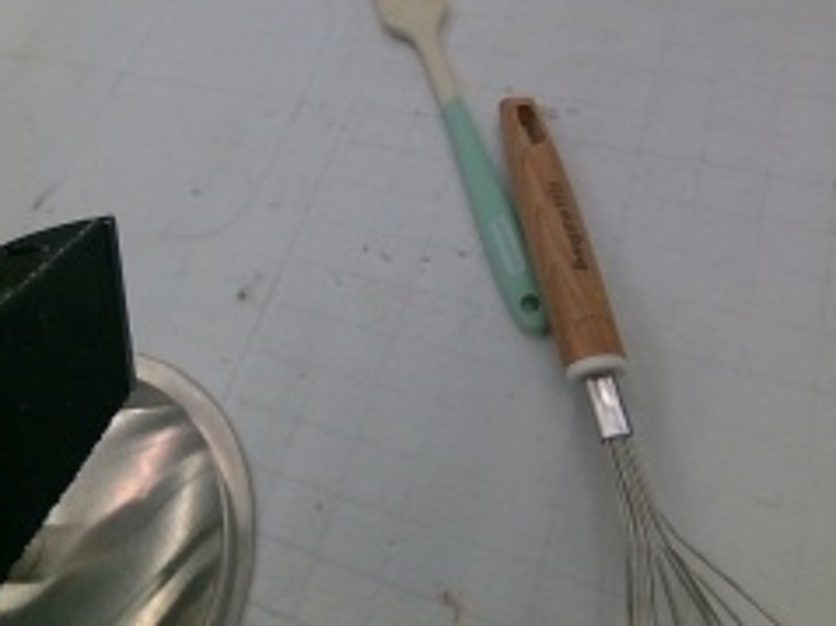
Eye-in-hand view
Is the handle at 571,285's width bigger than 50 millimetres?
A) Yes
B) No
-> B)
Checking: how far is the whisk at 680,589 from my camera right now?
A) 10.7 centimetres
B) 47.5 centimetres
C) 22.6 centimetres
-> C)
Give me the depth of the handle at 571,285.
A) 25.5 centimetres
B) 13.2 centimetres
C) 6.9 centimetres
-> A)
